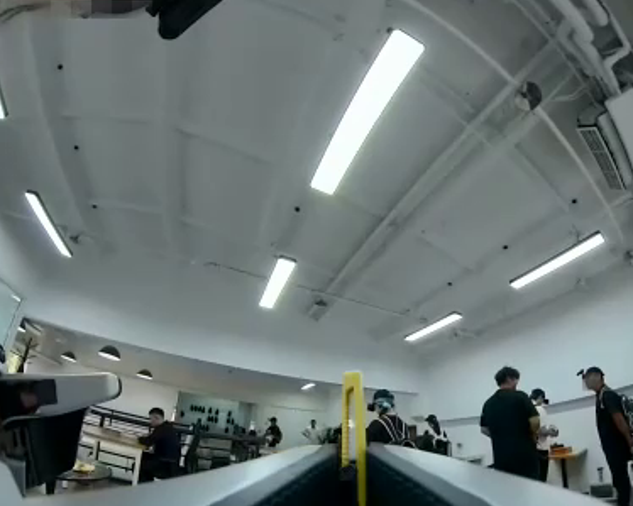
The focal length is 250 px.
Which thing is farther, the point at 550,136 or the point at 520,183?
the point at 520,183

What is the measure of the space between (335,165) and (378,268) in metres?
2.296

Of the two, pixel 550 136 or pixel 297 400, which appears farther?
pixel 297 400

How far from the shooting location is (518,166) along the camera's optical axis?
222.3 cm

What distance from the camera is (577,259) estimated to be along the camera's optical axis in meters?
2.618

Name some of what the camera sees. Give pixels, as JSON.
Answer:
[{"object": "knife", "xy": [349, 469]}]

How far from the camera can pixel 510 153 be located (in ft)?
7.080

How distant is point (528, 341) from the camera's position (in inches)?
129.20

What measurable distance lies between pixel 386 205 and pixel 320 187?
1.284m

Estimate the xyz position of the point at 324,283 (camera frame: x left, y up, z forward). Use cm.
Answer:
(-12.7, -52.4, 444.8)

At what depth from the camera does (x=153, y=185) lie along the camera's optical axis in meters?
3.257

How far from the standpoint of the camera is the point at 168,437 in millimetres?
2501

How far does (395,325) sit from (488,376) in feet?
7.107

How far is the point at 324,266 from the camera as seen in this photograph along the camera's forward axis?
4.119 meters

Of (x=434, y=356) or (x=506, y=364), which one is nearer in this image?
(x=506, y=364)

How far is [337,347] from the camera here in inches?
197.90

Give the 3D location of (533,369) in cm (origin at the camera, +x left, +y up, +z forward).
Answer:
(-357.6, -174.8, 298.2)

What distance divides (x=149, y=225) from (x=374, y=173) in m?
3.415
